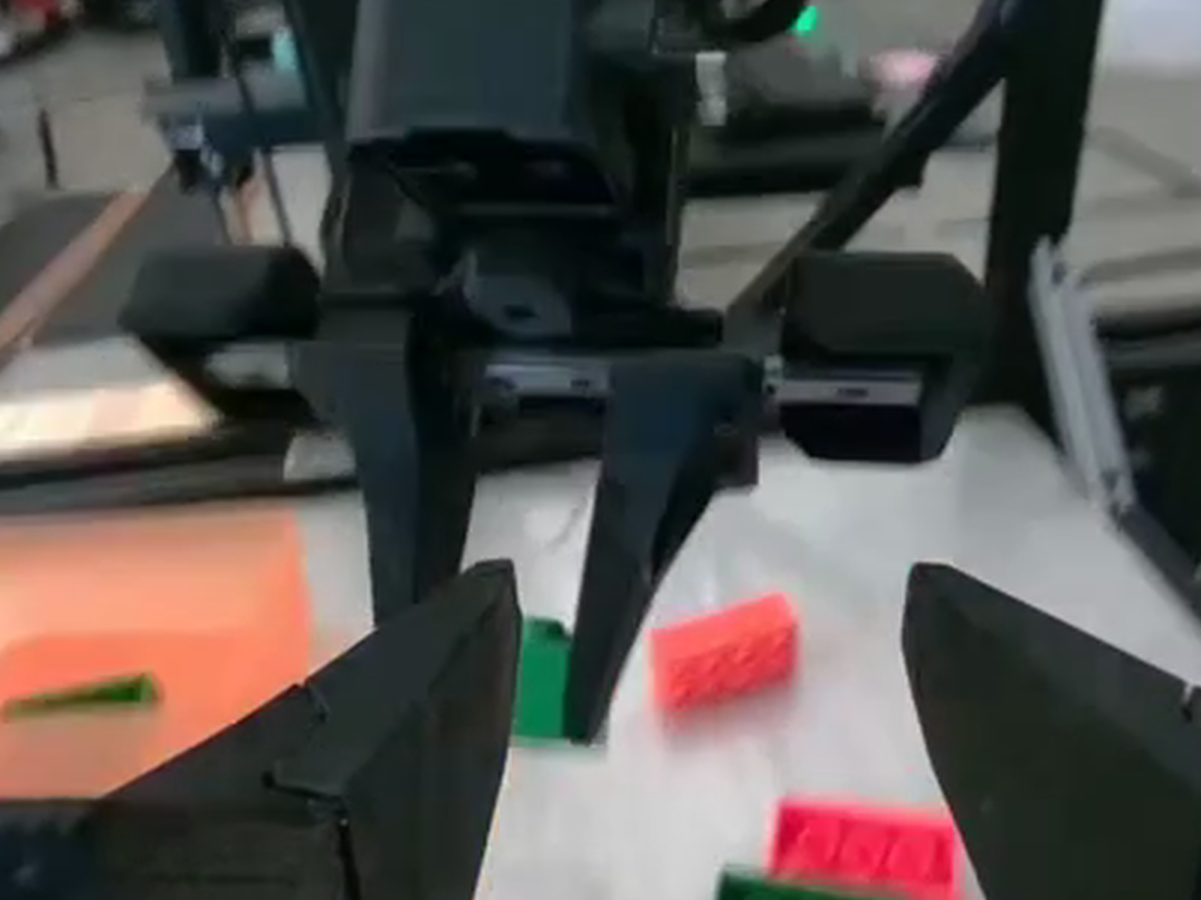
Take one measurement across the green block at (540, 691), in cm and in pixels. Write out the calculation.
True span ≈ 2.2 cm
Endpoints: (536, 741), (548, 619)
Span in the image = √((548 - 536)² + (741 - 619)²) = 123 px
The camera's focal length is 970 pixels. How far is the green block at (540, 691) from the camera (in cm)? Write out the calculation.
Depth = focal length · true span / span in the image = 970 · 2.2 / 123 = 17.3 cm
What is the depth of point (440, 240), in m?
0.202
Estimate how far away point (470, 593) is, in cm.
9.5
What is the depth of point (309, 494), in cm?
57.4
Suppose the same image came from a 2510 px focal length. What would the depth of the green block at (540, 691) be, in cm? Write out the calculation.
Depth = focal length · true span / span in the image = 2510 · 2.2 / 123 = 44.9 cm
